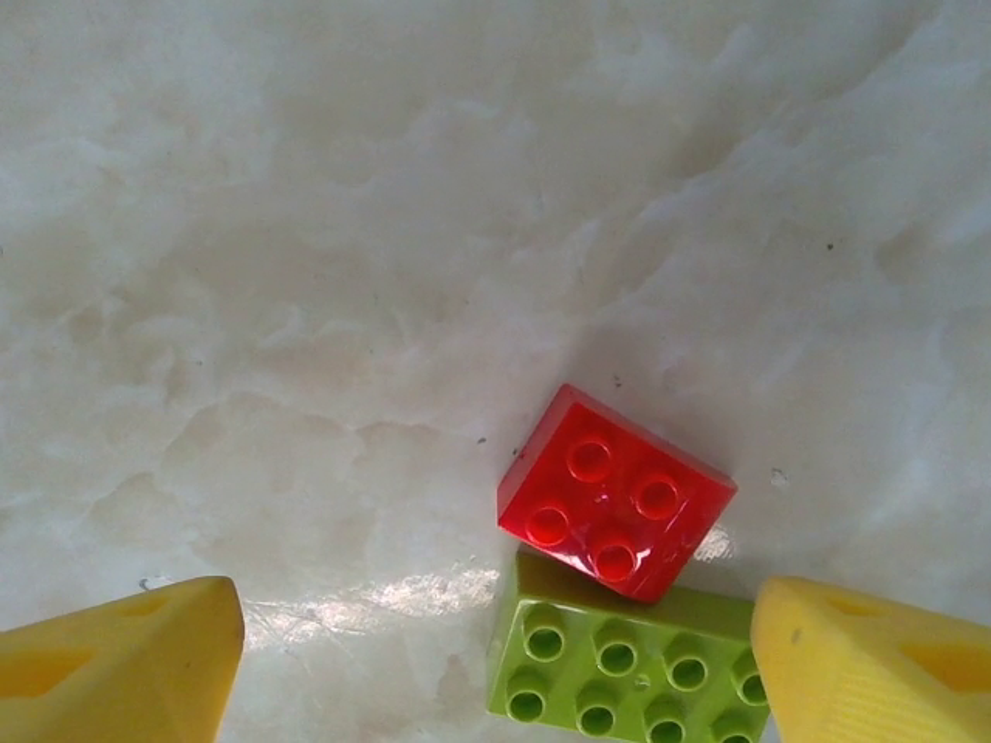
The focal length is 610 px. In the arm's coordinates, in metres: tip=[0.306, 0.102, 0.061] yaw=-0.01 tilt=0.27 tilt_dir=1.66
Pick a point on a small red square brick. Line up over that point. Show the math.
Small red square brick: pixel (615, 493)
Where the gripper would land: (502, 516)
Gap right in the image ~ 0.023 m
Gap up in the image ~ 0.005 m
Image right, in the arm's axes = (cos(yaw), sin(yaw)) = (cos(-0.01), sin(-0.01)) = (1.000, -0.010)
Image up, in the arm's axes = (-sin(yaw), cos(yaw)) = (0.010, 1.000)
Move = gap right * image right + gap up * image up = 0.023 * (1.000, -0.010) + 0.005 * (0.010, 1.000) = (0.023, 0.005) m
Goal = tip + move = (0.306, 0.102) + (0.023, 0.005) = (0.329, 0.107) m
Length of the move = sqrt(0.023**2 + 0.005**2) = 0.024 m
Lined up before the move (within 0.02 m)? 0.024 >= 0.02, so no
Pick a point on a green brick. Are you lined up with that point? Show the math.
Green brick: pixel (635, 663)
Where the gripper would land: (502, 516)
Gap right in the image ~ 0.028 m
Gap up in the image ~ -0.033 m
Image right, in the arm's axes = (cos(yaw), sin(yaw)) = (cos(-0.01), sin(-0.01)) = (1.000, -0.010)
Image up, in the arm's axes = (-sin(yaw), cos(yaw)) = (0.010, 1.000)
Move = gap right * image right + gap up * image up = 0.028 * (1.000, -0.010) + (-0.033) * (0.010, 1.000) = (0.028, -0.033) m
Goal = tip + move = (0.306, 0.102) + (0.028, -0.033) = (0.334, 0.069) m
Length of the move = sqrt(0.028**2 + (-0.033)**2) = 0.043 m
Lined up (within 0.02 m)? 0.043 >= 0.02, so no
